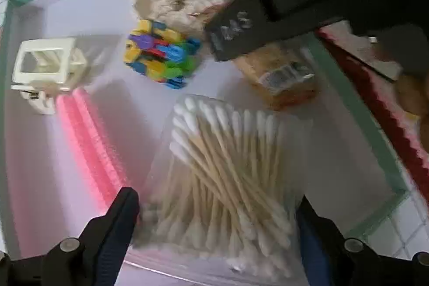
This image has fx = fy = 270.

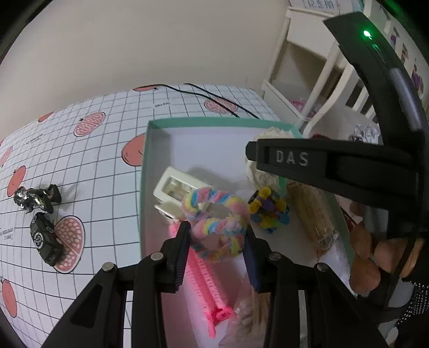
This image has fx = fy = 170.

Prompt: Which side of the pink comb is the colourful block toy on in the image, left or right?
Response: right

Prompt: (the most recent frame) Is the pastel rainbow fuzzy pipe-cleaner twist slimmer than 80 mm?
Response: yep

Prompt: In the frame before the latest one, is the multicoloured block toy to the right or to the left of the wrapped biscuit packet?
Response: left

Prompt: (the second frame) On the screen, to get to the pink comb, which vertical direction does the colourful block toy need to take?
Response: down

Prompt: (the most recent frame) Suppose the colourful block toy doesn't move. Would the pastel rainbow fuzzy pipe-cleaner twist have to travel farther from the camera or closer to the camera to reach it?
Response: farther

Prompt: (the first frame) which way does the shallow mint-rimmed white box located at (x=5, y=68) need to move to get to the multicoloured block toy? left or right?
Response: right

